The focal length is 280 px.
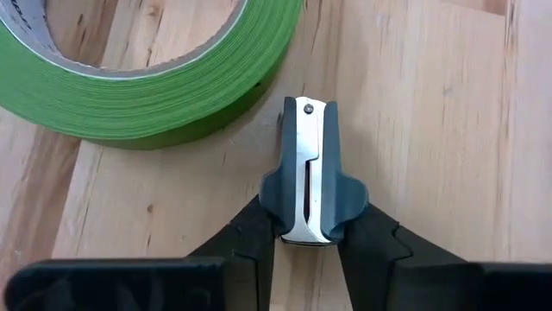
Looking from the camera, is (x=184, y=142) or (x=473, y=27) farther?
(x=473, y=27)

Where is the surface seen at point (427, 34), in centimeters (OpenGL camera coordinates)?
(7.2, 6.0, -13.3)

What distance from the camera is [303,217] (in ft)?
0.298

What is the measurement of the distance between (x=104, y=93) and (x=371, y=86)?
0.105 meters

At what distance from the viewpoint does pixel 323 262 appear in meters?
0.117

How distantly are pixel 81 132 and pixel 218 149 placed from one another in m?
0.048

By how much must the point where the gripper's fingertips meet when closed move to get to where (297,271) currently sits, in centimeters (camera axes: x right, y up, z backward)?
(-0.2, -2.8, -0.6)

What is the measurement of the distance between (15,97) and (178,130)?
4.6 centimetres

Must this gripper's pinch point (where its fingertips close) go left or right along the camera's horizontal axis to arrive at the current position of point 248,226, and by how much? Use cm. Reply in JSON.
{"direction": "left", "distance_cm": 1.8}

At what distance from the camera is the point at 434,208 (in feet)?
0.404

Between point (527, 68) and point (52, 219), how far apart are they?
0.222 m

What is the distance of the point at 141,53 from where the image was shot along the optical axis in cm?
11.3

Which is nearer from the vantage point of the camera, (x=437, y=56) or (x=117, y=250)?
(x=117, y=250)

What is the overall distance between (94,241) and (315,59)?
0.116 m

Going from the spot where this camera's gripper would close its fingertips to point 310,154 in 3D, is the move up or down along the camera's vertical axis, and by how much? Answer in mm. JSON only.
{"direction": "up", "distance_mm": 20}

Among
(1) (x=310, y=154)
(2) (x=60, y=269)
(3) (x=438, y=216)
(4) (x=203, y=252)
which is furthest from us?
(3) (x=438, y=216)

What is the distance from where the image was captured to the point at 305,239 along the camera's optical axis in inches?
3.46

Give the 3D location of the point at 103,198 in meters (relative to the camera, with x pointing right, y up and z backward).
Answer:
(-0.068, -0.016, -0.107)

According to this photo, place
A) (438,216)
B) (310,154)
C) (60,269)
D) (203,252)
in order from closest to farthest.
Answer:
(60,269), (203,252), (310,154), (438,216)

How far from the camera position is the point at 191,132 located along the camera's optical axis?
102 millimetres

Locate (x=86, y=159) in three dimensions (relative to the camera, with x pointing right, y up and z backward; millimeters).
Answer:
(-74, -1, -107)

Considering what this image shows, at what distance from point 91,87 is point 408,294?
0.103 m

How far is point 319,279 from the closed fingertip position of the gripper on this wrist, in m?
0.033

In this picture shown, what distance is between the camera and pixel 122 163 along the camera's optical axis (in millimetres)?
109

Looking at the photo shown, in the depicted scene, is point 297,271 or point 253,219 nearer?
point 253,219

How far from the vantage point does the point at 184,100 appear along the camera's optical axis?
9.2cm

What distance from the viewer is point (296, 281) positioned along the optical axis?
0.378 ft
